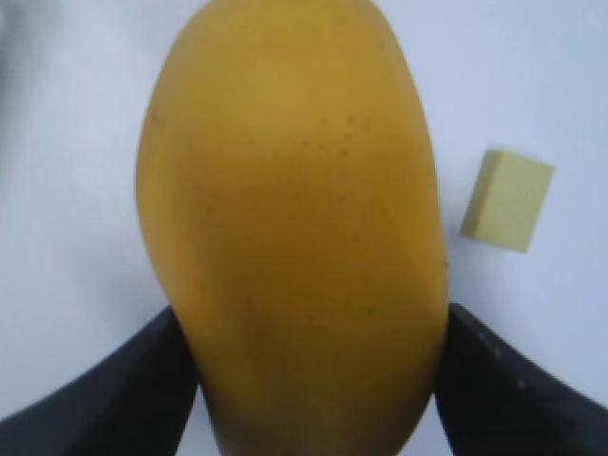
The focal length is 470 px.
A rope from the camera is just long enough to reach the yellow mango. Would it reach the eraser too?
no
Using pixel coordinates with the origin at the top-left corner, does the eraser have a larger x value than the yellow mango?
yes
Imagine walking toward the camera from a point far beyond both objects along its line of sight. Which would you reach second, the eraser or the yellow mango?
the yellow mango
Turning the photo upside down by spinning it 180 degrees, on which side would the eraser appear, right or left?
left
